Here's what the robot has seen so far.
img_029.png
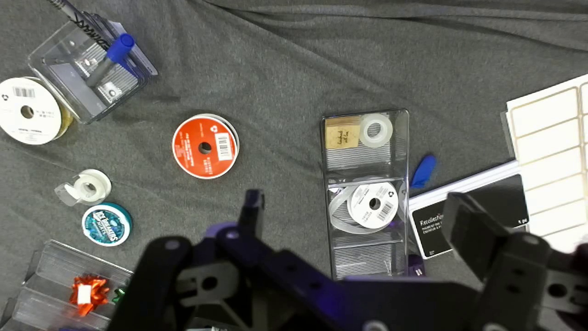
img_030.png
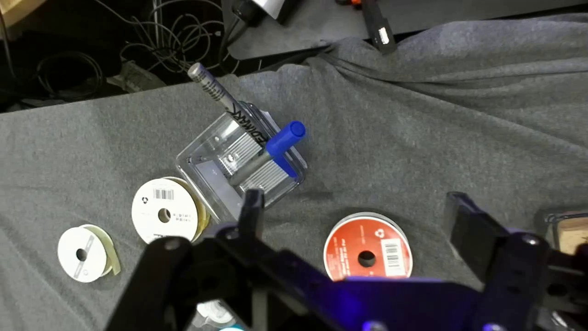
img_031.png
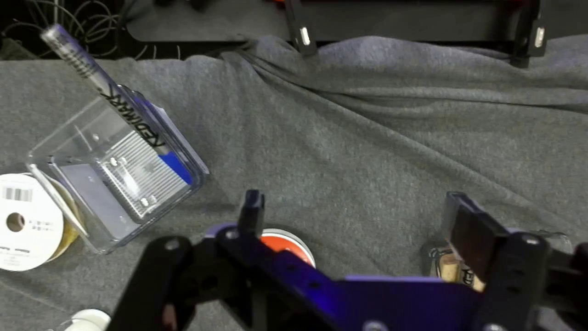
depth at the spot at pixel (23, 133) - 36.4 centimetres.
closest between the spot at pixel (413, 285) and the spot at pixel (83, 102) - The spot at pixel (413, 285).
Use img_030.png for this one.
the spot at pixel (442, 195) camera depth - 38.3 centimetres.
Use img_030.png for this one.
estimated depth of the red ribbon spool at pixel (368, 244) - 38.9 centimetres.
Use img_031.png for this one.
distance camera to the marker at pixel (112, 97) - 25.0 centimetres.
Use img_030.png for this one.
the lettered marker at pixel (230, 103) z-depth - 30.9 centimetres.
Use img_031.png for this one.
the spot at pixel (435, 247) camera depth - 36.4 centimetres.
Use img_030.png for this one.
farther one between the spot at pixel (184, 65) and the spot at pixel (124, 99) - The spot at pixel (184, 65).
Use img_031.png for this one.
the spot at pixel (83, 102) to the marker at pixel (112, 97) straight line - 14.5 centimetres.
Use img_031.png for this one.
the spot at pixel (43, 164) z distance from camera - 28.4 centimetres.
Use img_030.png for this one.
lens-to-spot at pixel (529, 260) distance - 9.8 centimetres.
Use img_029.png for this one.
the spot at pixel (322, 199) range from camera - 57.7 centimetres.
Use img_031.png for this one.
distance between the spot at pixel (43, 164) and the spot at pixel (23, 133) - 11.9 centimetres.
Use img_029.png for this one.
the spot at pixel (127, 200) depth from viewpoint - 57.1 centimetres.
